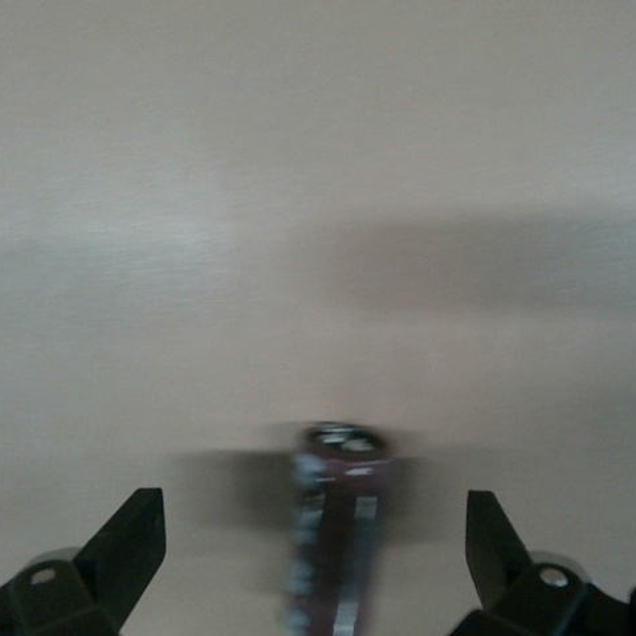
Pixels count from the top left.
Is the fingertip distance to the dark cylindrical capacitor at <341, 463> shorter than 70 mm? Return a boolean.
true
